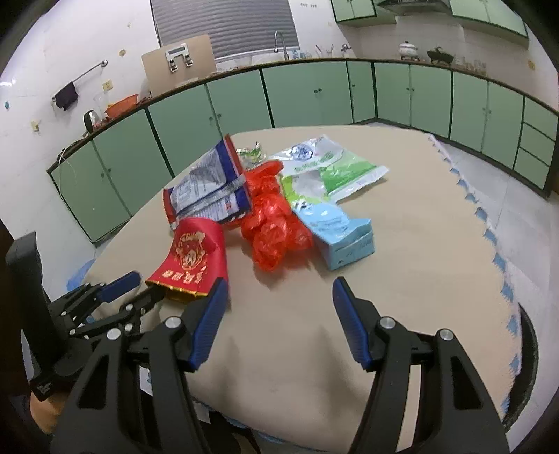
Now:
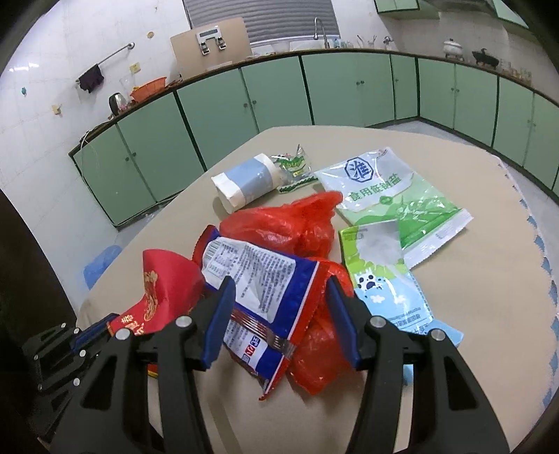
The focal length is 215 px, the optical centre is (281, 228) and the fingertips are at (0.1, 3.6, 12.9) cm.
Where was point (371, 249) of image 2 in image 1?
[303, 188]
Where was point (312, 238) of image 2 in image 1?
[266, 189]
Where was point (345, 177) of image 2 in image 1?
[291, 158]
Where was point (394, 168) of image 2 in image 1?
[328, 148]
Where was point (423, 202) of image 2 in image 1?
[349, 166]
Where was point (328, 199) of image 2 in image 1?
[274, 166]
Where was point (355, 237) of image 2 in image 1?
[291, 181]
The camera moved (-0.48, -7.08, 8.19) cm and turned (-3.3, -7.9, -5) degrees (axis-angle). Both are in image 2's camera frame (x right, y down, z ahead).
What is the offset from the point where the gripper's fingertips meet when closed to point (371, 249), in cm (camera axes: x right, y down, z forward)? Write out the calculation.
In image 1: (303, 188)
Lens distortion: small
Without the rotation = (303, 188) rotated by (3.3, 7.9, 5) degrees = (338, 177)
Shift in y = 177 - 249 = -72 px
Pixels from centre = 177 - 228 = -51 px
Depth = (focal length × move down - pixels from centre × move ahead) / shift = (215 × (-7.08) - (-51) × 8.19) / (-72) = (-1522.2 - (-417.69)) / (-72) = -1104.51 / (-72) = 15.3 cm
Right of the camera ≈ 6.9 cm
Down from the camera ≈ 1.6 cm
Offset = (right, down, depth) - fingertips = (6.9, 1.6, 15.3) - (0.1, 3.6, 12.9) = (6.8, -2.0, 2.4) cm
Between the fingers? no
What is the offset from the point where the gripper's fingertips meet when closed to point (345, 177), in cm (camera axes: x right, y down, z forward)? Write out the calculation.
In image 1: (291, 158)
Lens distortion: small
Without the rotation = (291, 158) rotated by (3.3, 7.9, 5) degrees = (329, 145)
Shift in y = 145 - 177 = -32 px
Pixels from centre = 145 - 228 = -83 px
Depth = (focal length × move down - pixels from centre × move ahead) / shift = (215 × (-7.08) - (-83) × 8.19) / (-32) = (-1522.2 - (-679.77)) / (-32) = -842.43 / (-32) = 26.3 cm
Right of the camera ≈ 8.3 cm
Down from the camera ≈ -6.6 cm
Offset = (right, down, depth) - fingertips = (8.3, -6.6, 26.3) - (0.1, 3.6, 12.9) = (8.2, -10.2, 13.4) cm
Between the fingers? no
